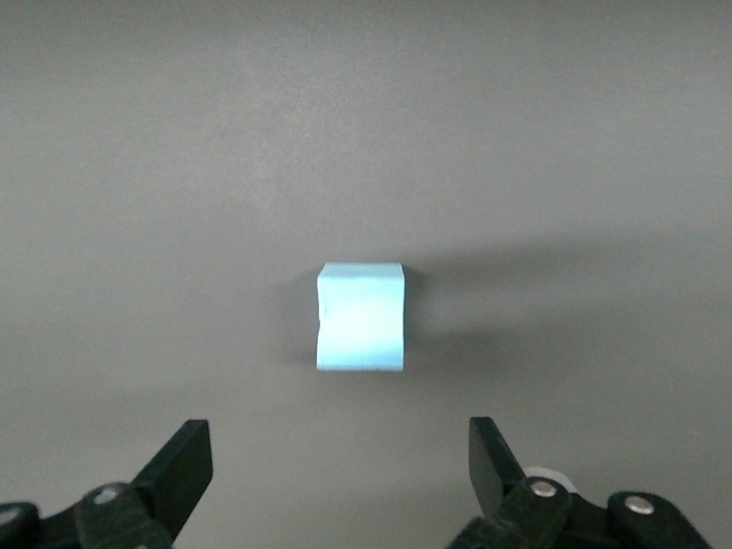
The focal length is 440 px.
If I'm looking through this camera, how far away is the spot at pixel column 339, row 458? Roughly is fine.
36 cm

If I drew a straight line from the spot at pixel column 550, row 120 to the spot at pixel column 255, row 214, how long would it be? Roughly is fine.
22 cm

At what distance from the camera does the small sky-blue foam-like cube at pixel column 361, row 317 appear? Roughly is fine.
29 cm

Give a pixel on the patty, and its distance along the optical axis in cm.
The camera can't see the patty from here.

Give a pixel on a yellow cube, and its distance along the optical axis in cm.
There isn't a yellow cube in this view.

